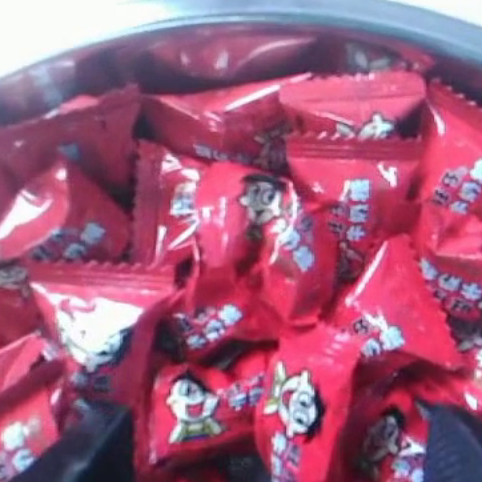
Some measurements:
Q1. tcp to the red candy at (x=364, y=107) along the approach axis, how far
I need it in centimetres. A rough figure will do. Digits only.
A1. 4

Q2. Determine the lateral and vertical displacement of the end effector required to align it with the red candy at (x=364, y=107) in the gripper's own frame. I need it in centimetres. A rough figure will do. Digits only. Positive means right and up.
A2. 2, 6

